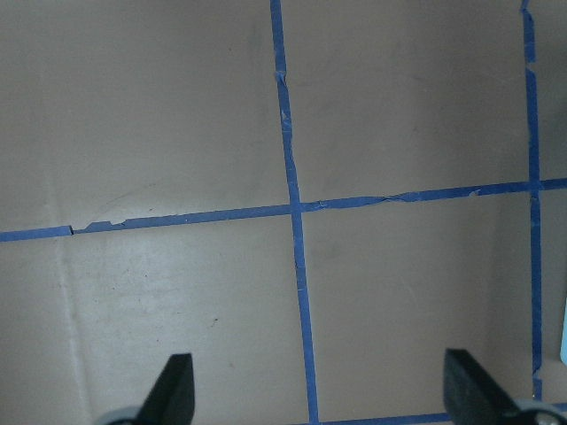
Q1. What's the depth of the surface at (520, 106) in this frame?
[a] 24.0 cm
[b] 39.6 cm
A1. [b] 39.6 cm

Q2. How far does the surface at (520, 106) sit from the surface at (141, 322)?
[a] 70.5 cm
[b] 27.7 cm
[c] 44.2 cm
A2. [c] 44.2 cm

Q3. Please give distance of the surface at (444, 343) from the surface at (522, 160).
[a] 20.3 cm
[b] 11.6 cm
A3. [a] 20.3 cm

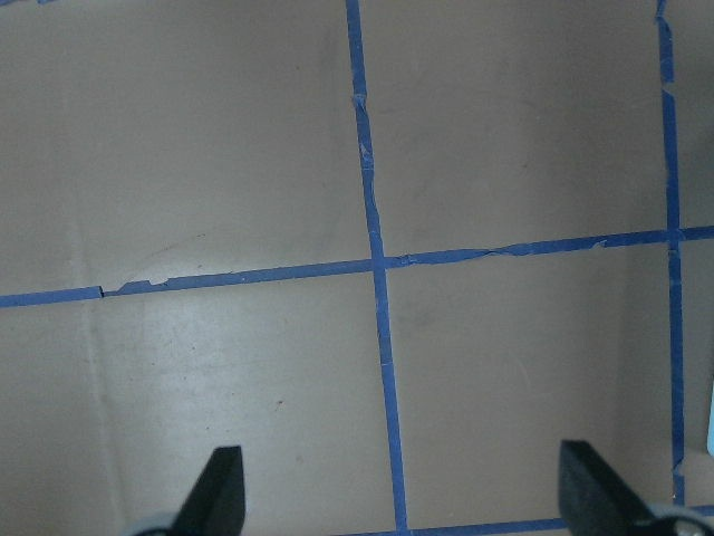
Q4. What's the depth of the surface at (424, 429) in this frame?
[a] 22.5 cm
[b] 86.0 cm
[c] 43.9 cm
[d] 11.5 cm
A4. [c] 43.9 cm

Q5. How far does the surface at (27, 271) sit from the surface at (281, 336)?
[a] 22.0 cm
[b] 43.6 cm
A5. [a] 22.0 cm

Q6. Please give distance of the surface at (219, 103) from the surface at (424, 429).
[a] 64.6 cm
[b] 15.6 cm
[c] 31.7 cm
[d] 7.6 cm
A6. [c] 31.7 cm

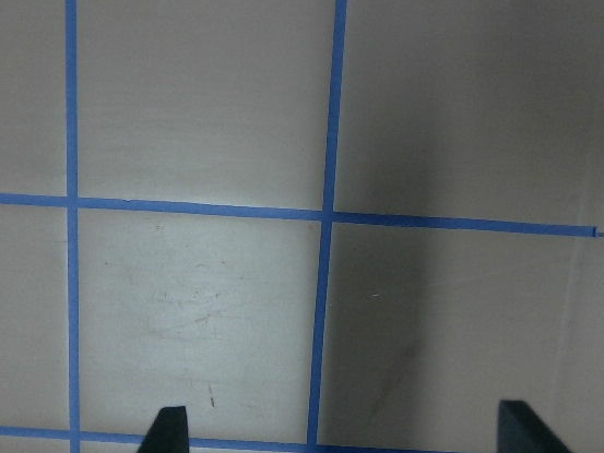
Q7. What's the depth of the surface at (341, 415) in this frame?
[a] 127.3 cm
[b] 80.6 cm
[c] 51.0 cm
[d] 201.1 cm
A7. [c] 51.0 cm

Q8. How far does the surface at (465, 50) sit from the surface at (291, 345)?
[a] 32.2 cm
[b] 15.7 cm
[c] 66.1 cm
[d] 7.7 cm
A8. [a] 32.2 cm

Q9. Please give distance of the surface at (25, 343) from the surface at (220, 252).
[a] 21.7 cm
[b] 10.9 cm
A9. [a] 21.7 cm

